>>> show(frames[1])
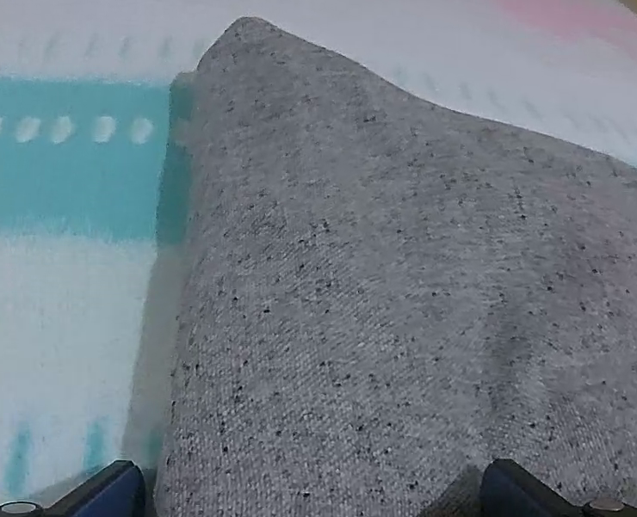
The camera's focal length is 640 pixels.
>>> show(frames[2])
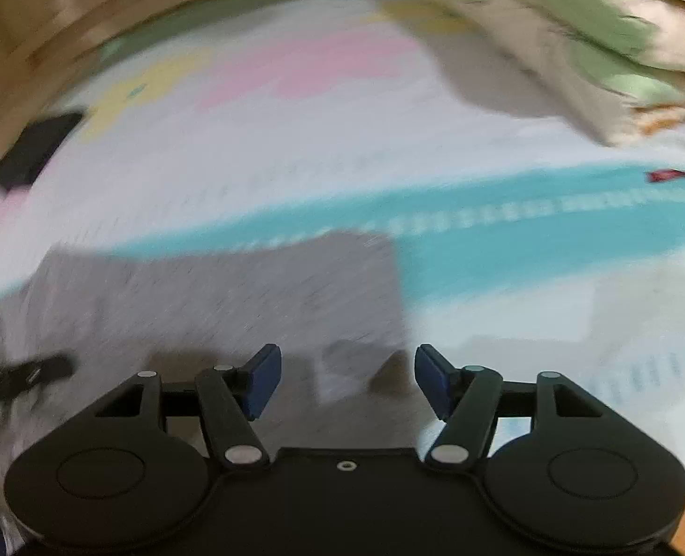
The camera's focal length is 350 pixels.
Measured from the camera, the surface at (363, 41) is 43.1 centimeters away.
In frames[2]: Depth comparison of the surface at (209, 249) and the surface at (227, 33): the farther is the surface at (227, 33).
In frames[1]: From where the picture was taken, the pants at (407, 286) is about 17.0 centimeters away.
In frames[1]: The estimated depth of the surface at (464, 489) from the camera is 13.5 centimeters.
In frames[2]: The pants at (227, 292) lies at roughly 24.2 centimeters from the camera.
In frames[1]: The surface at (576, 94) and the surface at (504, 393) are 27.6 centimeters apart.
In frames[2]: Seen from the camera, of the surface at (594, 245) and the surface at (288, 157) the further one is the surface at (288, 157).
